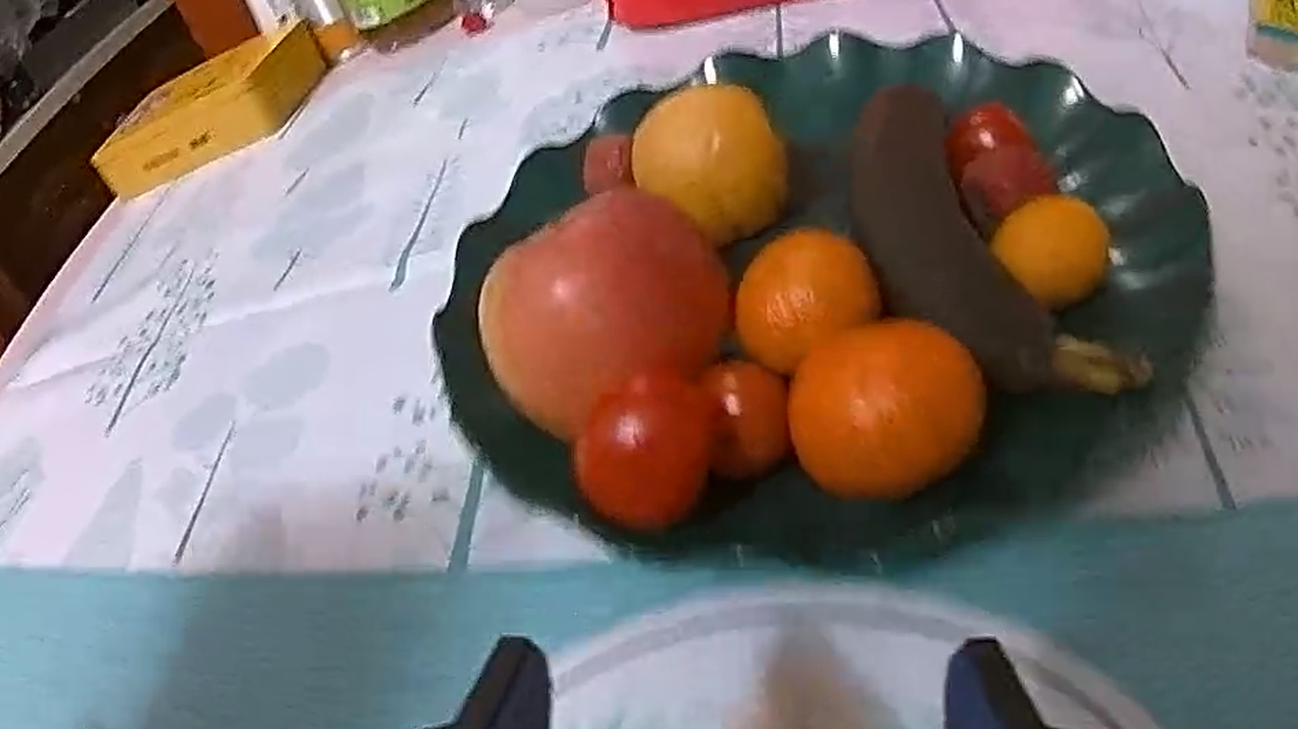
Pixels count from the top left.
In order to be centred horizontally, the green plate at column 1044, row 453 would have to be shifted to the left.
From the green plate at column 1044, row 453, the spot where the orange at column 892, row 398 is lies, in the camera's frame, 3.8 centimetres to the left, 1.2 centimetres up and 0.9 centimetres back.
